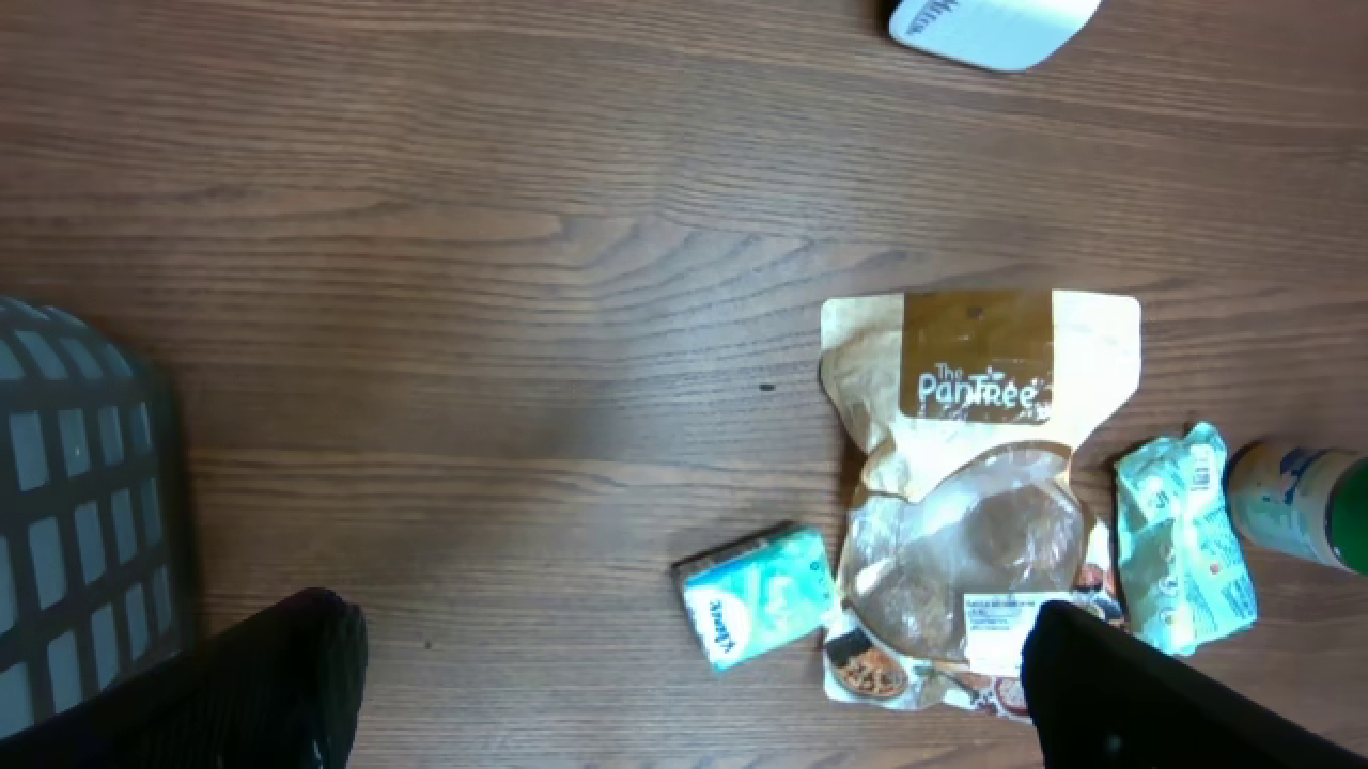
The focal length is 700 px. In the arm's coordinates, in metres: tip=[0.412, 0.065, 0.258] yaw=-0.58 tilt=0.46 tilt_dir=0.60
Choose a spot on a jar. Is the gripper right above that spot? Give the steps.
Jar: pixel (1304, 503)
Where the gripper would land: (590, 435)
Offset right in the picture: about 0.391 m
Offset up in the picture: about -0.037 m
Picture right, in the arm's axes = (cos(yaw), sin(yaw)) = (cos(-0.58), sin(-0.58)) = (0.836, -0.548)
Picture up, in the arm's axes = (-sin(yaw), cos(yaw)) = (0.548, 0.836)
Move = offset right * picture right + offset up * picture up = 0.391 * (0.836, -0.548) + (-0.037) * (0.548, 0.836) = (0.307, -0.245) m
Goal = tip + move = (0.412, 0.065) + (0.307, -0.245) = (0.719, -0.180) m
Length of the move = sqrt(0.307^2 + (-0.245)^2) = 0.393 m
Lined up (within 0.02 m)? 0.393 >= 0.02, so no
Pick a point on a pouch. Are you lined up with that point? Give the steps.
Pouch: pixel (984, 503)
Where the gripper would land: (590, 435)
Offset right in the picture: about 0.195 m
Offset up in the picture: about -0.031 m
Picture right, in the arm's axes = (cos(yaw), sin(yaw)) = (cos(-0.58), sin(-0.58)) = (0.836, -0.548)
Picture up, in the arm's axes = (-sin(yaw), cos(yaw)) = (0.548, 0.836)
Move = offset right * picture right + offset up * picture up = 0.195 * (0.836, -0.548) + (-0.031) * (0.548, 0.836) = (0.146, -0.133) m
Goal = tip + move = (0.412, 0.065) + (0.146, -0.133) = (0.558, -0.068) m
Length of the move = sqrt(0.146^2 + (-0.133)^2) = 0.197 m
Lined up (within 0.02 m)? 0.197 >= 0.02, so no
